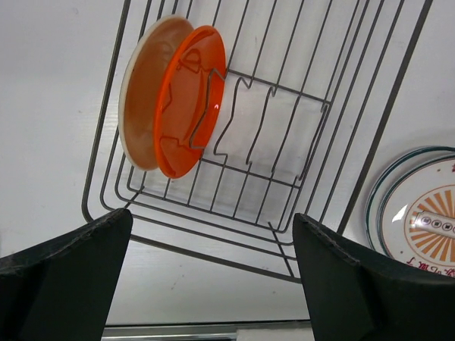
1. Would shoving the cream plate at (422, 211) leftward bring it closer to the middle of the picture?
yes
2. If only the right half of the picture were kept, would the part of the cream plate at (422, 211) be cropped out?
no
